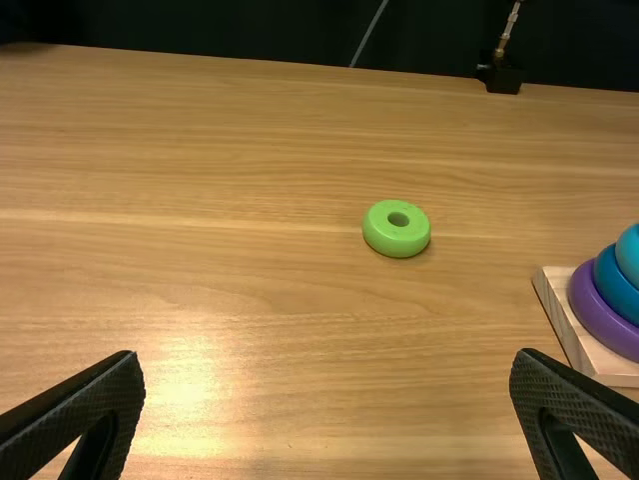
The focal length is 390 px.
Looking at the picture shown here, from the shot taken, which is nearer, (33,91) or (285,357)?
(285,357)

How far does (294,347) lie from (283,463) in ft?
0.209

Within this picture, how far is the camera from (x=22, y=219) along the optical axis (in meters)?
0.291

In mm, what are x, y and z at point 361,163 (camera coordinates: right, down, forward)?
(38, -74, 386)

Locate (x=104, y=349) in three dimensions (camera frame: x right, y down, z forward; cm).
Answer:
(-12.5, 6.4, 22.2)

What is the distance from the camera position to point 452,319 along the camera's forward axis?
0.259 metres

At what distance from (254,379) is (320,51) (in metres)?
0.502

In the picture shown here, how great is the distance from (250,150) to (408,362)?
0.254 meters

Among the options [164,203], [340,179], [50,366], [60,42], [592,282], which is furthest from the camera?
[60,42]

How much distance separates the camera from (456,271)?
0.292 m

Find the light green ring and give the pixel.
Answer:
(384,238)

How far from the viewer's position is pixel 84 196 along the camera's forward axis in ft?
1.036

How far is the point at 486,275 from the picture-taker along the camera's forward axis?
0.291m

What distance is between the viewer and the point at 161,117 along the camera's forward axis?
16.48 inches

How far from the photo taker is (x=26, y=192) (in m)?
0.312

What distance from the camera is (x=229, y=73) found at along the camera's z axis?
0.518 meters

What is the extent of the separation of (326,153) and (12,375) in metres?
0.299
